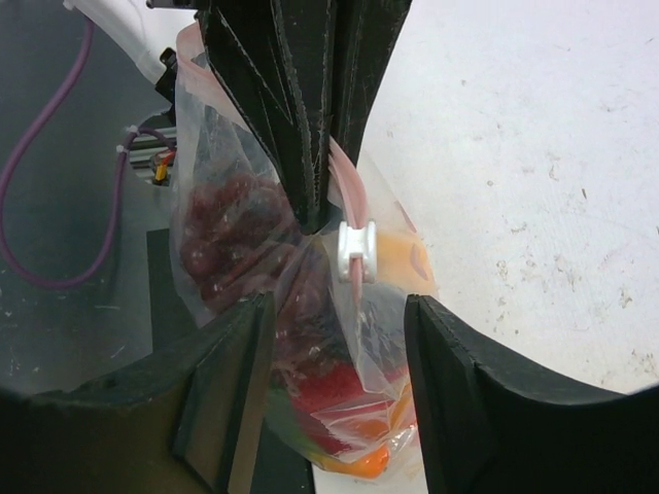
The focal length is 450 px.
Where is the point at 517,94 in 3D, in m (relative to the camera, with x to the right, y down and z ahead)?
(0.231, -0.188, 0.536)

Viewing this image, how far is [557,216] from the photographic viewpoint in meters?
0.486

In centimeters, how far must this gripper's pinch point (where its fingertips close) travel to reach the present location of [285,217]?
7.6

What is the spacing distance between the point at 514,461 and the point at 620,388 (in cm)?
47.3

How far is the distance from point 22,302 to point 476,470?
50.2 cm

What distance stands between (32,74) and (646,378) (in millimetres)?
754

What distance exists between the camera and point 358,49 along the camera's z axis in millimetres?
130

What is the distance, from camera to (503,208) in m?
0.489

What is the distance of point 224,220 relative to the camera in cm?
22.9

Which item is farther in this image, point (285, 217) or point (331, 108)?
point (285, 217)

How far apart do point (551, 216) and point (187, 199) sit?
1.329 ft

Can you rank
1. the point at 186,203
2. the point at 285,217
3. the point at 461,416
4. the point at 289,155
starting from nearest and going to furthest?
the point at 461,416 → the point at 289,155 → the point at 285,217 → the point at 186,203

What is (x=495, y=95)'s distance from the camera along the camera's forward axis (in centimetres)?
53.5

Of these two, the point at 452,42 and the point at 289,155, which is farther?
the point at 452,42

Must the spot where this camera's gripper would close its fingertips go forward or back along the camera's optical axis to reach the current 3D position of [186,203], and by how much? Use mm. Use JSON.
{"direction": "forward", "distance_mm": 92}

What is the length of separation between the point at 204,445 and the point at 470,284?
16.52 inches

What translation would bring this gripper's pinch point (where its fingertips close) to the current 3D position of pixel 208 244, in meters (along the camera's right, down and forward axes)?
(-0.065, -0.019, 0.081)

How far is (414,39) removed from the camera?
55.9cm

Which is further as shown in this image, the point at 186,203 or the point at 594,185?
the point at 594,185

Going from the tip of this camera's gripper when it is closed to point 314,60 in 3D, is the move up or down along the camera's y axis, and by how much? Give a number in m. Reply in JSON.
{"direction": "up", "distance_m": 0.071}

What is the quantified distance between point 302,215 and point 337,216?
0.013 metres

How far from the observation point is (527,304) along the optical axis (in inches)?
17.94

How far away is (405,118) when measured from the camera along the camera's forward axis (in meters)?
0.523

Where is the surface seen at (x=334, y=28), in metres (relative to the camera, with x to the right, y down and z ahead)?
(0.001, -0.061, 0.125)

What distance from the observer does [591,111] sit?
0.530 meters

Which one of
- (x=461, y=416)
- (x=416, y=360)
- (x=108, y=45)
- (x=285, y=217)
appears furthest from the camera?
(x=108, y=45)

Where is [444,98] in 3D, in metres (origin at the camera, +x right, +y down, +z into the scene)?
(0.139, -0.179, 0.532)
